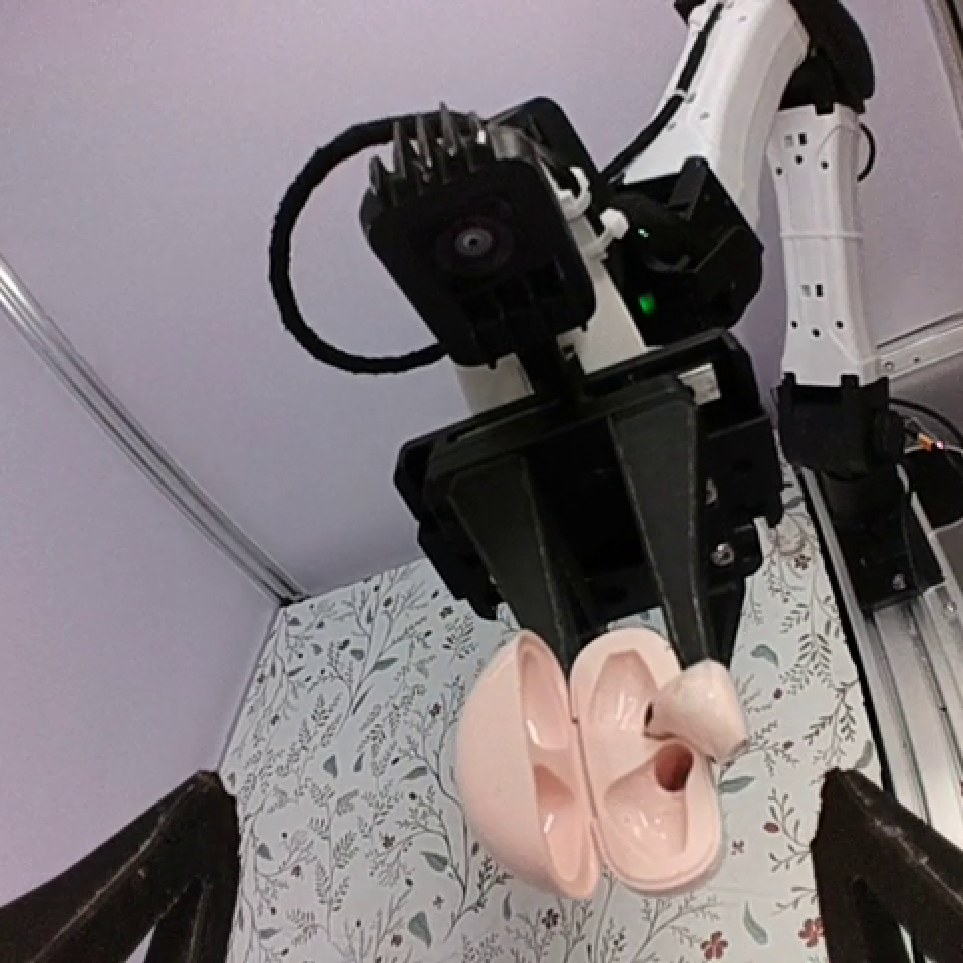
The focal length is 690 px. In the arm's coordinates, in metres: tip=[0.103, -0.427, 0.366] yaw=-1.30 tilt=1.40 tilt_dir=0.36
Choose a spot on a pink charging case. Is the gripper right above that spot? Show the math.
Pink charging case: at (566, 791)
Spot straight below the gripper: (525, 818)
Offset right in the image ≈ 0.003 m
Offset up in the image ≈ 0.007 m
Image right, in the arm's axes = (cos(yaw), sin(yaw)) = (cos(-1.30), sin(-1.30)) = (0.267, -0.964)
Image up, in the arm's axes = (-sin(yaw), cos(yaw)) = (0.964, 0.267)
Move = offset right × image right + offset up × image up = 0.003 × (0.267, -0.964) + 0.007 × (0.964, 0.267) = (0.008, -0.001) m
New position = tip + move = (0.103, -0.427) + (0.008, -0.001) = (0.111, -0.428) m
Length of the move = √(0.008² + (-0.001)²) = 0.008 m
Lined up (within 0.02 m)? 0.008 < 0.02, so yes
